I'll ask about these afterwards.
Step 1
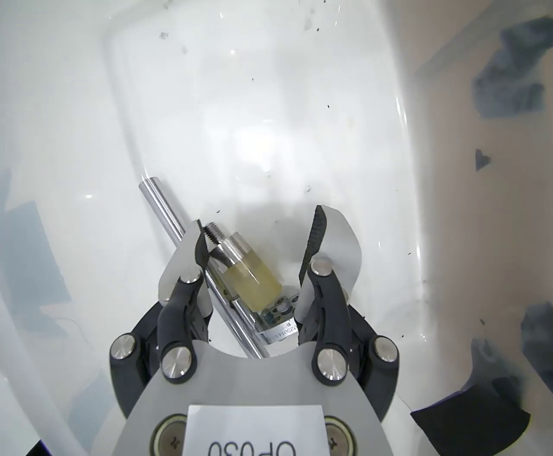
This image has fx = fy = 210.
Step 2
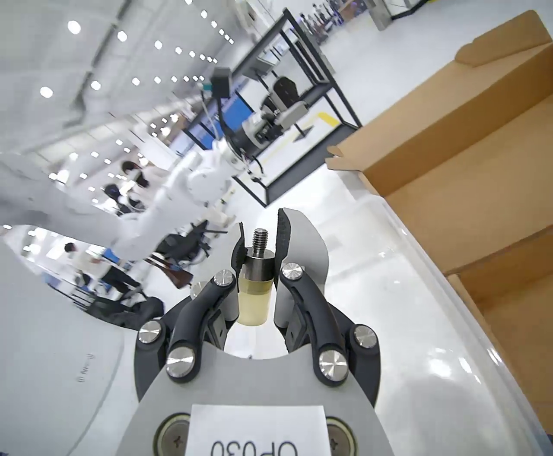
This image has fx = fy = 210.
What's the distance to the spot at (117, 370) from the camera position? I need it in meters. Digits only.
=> 0.313
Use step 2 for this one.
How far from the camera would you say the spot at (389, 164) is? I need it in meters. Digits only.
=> 0.332
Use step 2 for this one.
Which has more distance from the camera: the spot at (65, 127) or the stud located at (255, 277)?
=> spot at (65, 127)
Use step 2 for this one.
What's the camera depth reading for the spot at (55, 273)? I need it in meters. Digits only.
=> 3.409
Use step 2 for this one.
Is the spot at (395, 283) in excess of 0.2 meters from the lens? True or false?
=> true
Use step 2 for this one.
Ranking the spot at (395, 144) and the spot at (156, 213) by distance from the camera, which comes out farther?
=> spot at (156, 213)
